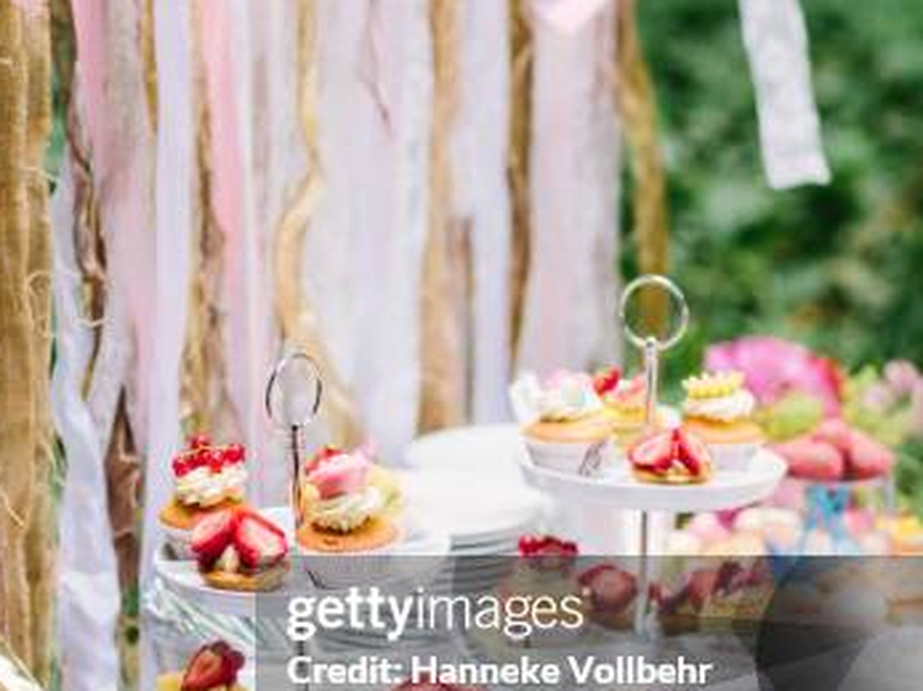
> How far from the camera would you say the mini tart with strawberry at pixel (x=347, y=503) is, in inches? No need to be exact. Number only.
77
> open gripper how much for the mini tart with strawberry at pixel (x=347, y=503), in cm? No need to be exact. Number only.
6
